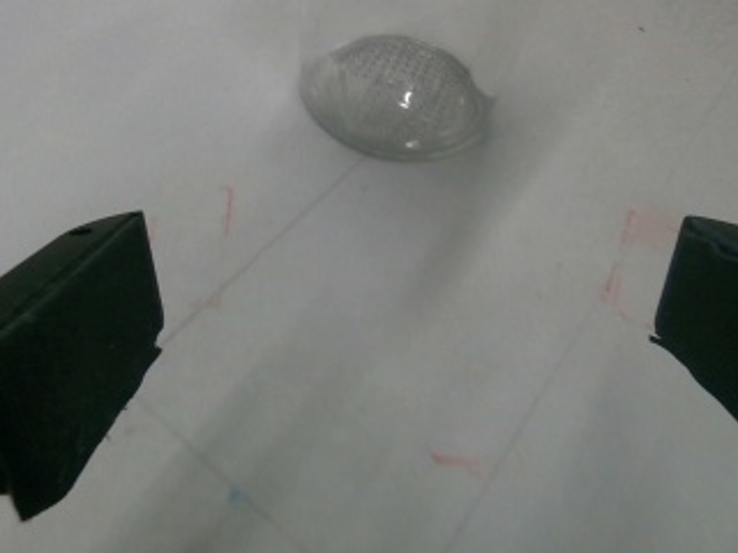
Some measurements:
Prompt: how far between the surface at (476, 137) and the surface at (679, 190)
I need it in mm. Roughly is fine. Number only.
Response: 79

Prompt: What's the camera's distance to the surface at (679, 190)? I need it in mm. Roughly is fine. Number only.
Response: 185

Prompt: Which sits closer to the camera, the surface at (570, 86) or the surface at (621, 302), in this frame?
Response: surface at (621, 302)

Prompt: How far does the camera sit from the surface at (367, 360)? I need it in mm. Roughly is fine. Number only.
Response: 143

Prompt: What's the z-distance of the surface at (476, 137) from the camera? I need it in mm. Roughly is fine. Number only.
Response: 187

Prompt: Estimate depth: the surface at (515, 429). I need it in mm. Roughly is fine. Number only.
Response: 138

